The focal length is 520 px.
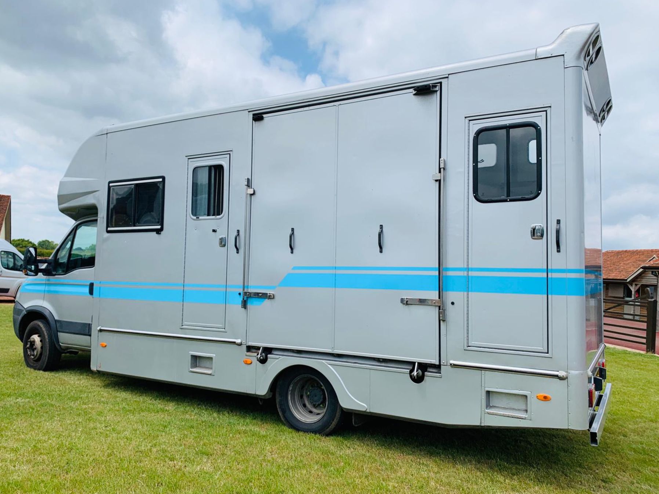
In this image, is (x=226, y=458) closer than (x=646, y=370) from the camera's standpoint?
Yes

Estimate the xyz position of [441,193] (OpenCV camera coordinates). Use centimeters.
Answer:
(92, -45, 432)

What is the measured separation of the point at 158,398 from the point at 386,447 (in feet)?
9.49

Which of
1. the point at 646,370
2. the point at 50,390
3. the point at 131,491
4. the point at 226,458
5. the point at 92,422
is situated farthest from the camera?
the point at 646,370

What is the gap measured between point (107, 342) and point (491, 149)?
485cm

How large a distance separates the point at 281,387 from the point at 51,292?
3958 mm

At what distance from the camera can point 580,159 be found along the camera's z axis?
3908mm

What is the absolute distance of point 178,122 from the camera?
5.84 m

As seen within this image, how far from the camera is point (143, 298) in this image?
5.93m

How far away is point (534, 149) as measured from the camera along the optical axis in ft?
13.2

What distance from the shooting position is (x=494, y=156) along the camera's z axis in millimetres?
4154

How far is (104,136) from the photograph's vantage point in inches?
255

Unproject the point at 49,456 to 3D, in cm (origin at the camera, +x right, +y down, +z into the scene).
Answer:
(-225, 169, 415)

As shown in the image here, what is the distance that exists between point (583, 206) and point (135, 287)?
15.4 feet

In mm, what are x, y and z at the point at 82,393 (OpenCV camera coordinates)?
(-2935, 1740, 6133)

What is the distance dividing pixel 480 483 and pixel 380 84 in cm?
342

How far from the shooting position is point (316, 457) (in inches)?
170

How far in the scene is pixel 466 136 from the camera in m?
4.28

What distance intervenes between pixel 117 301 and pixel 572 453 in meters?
5.09

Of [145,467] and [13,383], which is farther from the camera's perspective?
[13,383]

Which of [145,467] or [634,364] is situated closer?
[145,467]

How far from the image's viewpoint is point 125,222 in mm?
6173

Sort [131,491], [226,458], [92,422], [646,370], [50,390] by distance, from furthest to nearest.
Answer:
[646,370] → [50,390] → [92,422] → [226,458] → [131,491]
